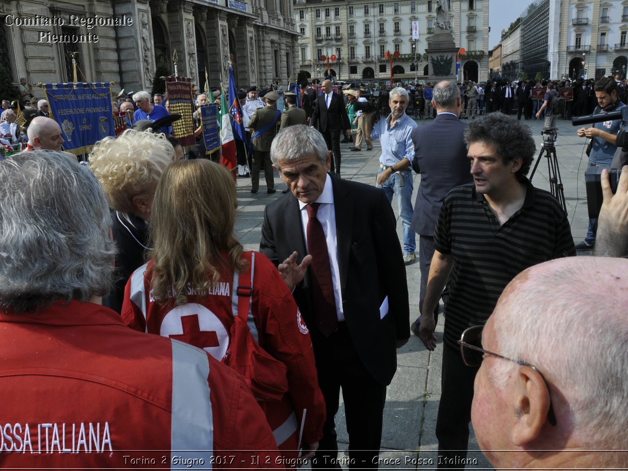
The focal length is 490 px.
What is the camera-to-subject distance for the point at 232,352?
5.29 ft

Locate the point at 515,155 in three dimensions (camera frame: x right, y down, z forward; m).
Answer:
(0.99, -0.39, 2.43)

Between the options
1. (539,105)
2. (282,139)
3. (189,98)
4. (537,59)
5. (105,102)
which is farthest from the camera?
(537,59)

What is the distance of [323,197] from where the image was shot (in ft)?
7.77

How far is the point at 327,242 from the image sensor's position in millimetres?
2354

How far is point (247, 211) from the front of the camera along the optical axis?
8.64m

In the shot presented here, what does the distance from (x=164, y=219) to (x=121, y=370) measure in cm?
75

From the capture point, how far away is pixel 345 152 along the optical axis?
1503 cm

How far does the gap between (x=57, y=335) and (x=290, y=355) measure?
2.91 ft

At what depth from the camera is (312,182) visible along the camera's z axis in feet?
7.64

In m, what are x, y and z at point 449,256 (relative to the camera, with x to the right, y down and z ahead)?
(0.73, 0.11, 2.64)

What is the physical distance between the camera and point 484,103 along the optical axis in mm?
27309

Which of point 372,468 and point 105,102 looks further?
point 105,102

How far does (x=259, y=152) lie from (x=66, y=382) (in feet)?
29.9

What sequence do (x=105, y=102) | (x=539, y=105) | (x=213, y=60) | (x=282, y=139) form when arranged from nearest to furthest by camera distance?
(x=282, y=139)
(x=105, y=102)
(x=539, y=105)
(x=213, y=60)

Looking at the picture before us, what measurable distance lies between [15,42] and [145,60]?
683cm

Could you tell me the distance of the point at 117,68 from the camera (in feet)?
75.4

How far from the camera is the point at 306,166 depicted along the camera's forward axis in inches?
92.0

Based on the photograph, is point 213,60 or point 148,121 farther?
point 213,60

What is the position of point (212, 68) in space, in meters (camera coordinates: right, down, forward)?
(-6.97, -11.46, 33.33)

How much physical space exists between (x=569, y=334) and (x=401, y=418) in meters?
2.46

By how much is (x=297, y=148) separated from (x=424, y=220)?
6.98 feet

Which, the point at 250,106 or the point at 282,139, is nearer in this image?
the point at 282,139
